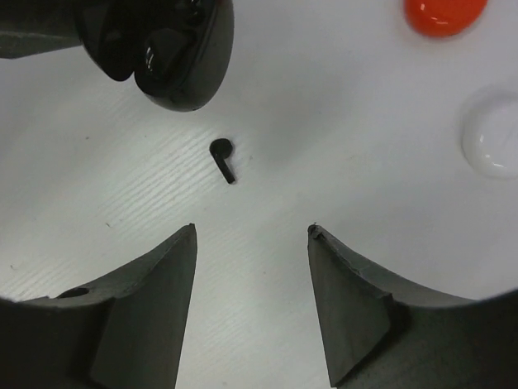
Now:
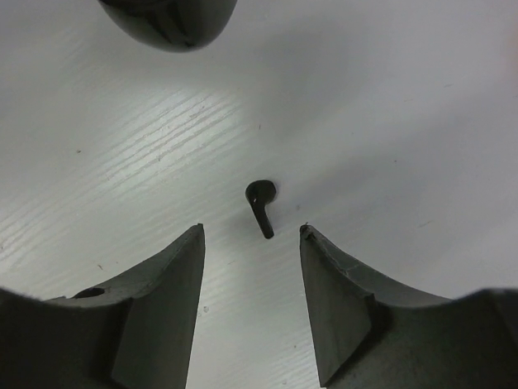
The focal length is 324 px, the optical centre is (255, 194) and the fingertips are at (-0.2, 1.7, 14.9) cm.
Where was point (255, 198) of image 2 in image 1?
[217, 153]
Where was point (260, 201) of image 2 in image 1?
[221, 155]
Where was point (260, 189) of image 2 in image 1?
[220, 146]
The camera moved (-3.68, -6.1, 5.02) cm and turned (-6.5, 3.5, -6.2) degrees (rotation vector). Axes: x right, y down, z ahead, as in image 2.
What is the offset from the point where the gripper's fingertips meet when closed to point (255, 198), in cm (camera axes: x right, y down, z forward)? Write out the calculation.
In image 1: (217, 153)
Lens distortion: small
Corrected for the turn = (217, 153) rotated by (6.5, -3.5, 6.2) degrees = (203, 109)
Disparity in y = 109 - 198 = -89 px
Pixels from centre = 109 - 194 = -85 px
Depth = (focal length * move down - pixels from centre * move ahead) / disparity = (324 * (-6.1) - (-85) * 5.02) / (-89) = (-1976.4 - (-426.7)) / (-89) = -1549.7 / (-89) = 17.4 cm
Right of the camera = (x - centre x) * depth / focal length = (255 - 255) * 17.4 / 324 = 0.0 cm
Down from the camera = (y - centre y) * depth / focal length = (198 - 194) * 17.4 / 324 = 0.2 cm
Offset = (right, down, depth) - fingertips = (0.0, 0.2, 17.4) - (-0.2, 1.7, 14.9) = (0.2, -1.5, 2.5) cm
Is that point where the fingertips would close? no
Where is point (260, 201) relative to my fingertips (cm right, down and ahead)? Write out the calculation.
In image 1: (221, 155)
Lens distortion: small
Corrected for the turn = (221, 155) rotated by (6.5, -3.5, 6.2) degrees = (207, 112)
Disparity in y = 112 - 201 = -89 px
Pixels from centre = 112 - 194 = -82 px
Depth = (focal length * move down - pixels from centre * move ahead) / disparity = (324 * (-6.1) - (-82) * 5.02) / (-89) = (-1976.4 - (-411.64)) / (-89) = -1564.76 / (-89) = 17.6 cm
Right of the camera = (x - centre x) * depth / focal length = (260 - 255) * 17.6 / 324 = 0.3 cm
Down from the camera = (y - centre y) * depth / focal length = (201 - 194) * 17.6 / 324 = 0.4 cm
Offset = (right, down, depth) - fingertips = (0.3, 0.4, 17.6) - (-0.2, 1.7, 14.9) = (0.5, -1.3, 2.7) cm
Is that point where the fingertips would close? no
